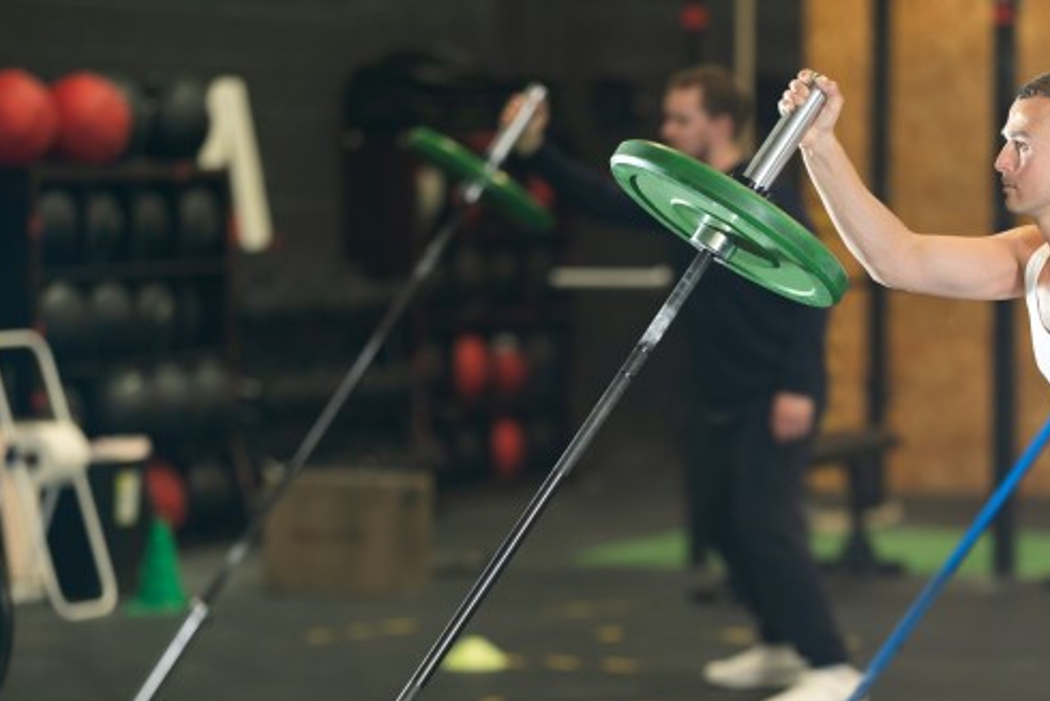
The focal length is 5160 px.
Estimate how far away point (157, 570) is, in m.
16.886
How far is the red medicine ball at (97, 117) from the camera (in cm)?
1765.7
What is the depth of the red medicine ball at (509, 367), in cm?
2373.2
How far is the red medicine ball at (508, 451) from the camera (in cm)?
2394.8
